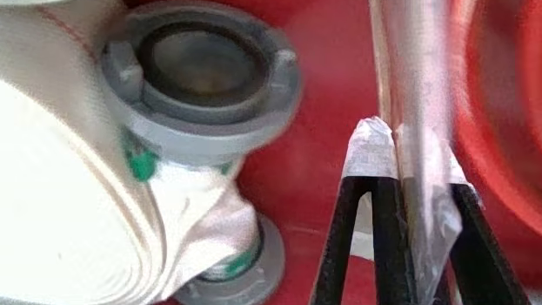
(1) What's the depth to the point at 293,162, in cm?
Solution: The point at 293,162 sits about 47.6 cm away.
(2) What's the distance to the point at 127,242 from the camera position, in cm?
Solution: 37.4 cm from the camera.
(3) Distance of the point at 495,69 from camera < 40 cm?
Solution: yes
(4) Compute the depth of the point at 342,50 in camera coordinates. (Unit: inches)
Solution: Roughly 14.6 in from the viewpoint.
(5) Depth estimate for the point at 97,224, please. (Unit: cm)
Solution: Its depth is about 35.9 cm.
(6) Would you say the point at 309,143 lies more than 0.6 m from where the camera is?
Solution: no
